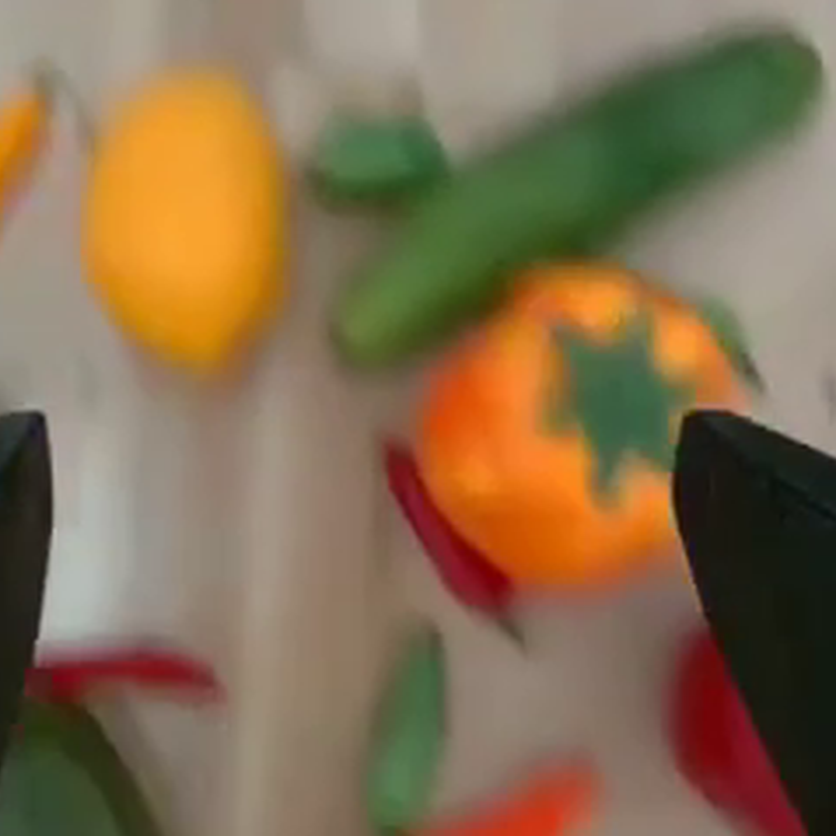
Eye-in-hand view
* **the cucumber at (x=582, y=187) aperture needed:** 4.1 centimetres
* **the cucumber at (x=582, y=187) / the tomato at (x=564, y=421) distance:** 7.3 centimetres
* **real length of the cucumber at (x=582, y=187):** 15.7 centimetres
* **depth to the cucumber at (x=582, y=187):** 30.7 centimetres
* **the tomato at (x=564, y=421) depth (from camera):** 26.4 centimetres
